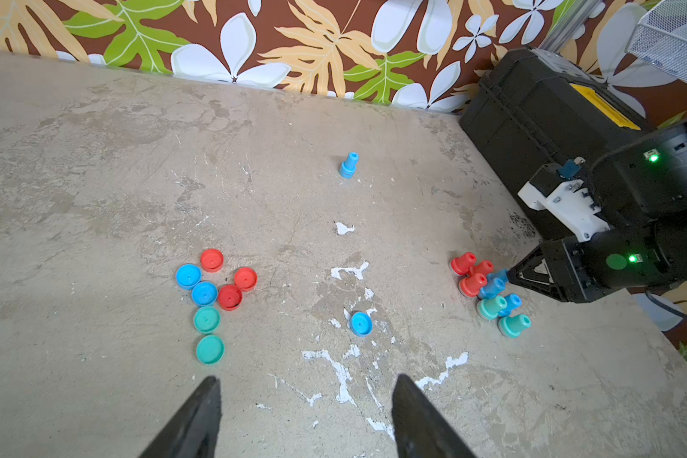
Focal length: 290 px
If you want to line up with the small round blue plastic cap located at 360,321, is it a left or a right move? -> Right.
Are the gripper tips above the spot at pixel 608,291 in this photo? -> No.
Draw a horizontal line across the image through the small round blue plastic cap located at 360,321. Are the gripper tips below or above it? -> The gripper tips appear below the small round blue plastic cap located at 360,321 in the image.
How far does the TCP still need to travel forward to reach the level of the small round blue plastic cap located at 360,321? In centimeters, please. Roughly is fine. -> 20 cm in the pointing direction.
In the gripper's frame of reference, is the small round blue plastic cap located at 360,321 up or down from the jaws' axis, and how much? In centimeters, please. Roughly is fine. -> You'd move 16 cm down.
